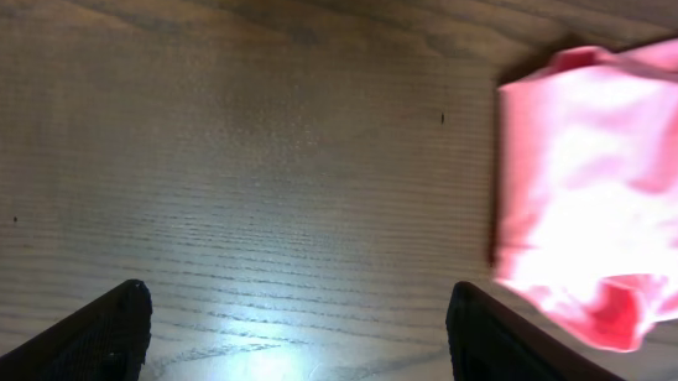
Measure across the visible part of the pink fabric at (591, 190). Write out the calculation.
True span ≈ 18.3 cm
Edge pixels: (591, 47), (591, 344)
Span in pixels = 344 − 47 = 297 px
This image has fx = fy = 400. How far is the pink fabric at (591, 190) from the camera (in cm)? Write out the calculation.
Distance from the camera = focal length × true span / span in pixels = 400 × 18.3 / 297 = 24.6 cm
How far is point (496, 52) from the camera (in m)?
0.238
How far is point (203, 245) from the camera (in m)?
0.234
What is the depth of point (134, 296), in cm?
9.1
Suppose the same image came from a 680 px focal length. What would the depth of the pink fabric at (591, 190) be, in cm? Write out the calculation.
Distance from the camera = focal length × true span / span in pixels = 680 × 18.3 / 297 = 41.9 cm
